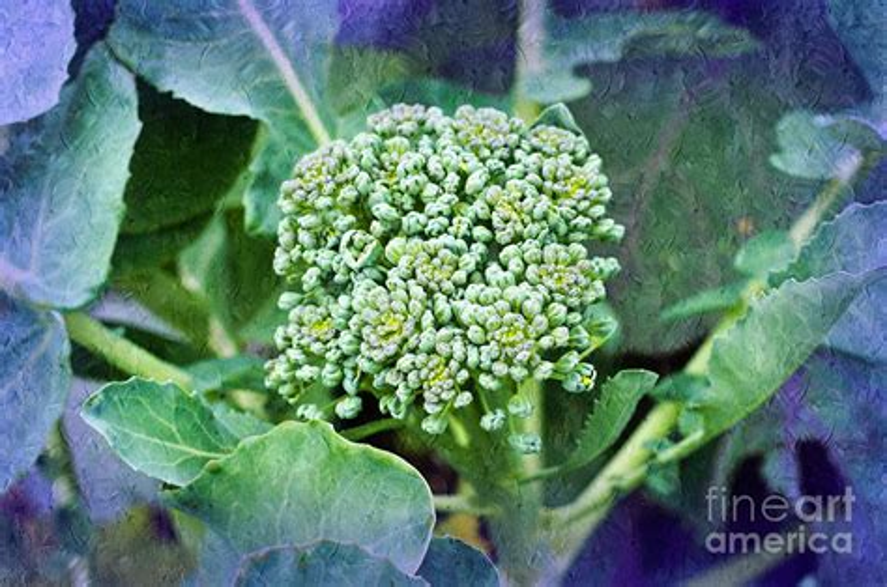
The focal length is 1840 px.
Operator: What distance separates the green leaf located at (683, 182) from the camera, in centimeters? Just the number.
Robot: 45.4
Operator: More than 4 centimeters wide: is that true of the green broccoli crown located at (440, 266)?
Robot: yes
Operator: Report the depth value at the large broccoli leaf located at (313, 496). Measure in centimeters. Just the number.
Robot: 44.4
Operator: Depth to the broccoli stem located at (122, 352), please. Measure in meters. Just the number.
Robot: 0.468
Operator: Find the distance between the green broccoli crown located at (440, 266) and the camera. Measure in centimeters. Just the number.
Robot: 43.4
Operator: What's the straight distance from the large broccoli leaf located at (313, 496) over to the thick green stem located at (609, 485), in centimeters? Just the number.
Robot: 7.2
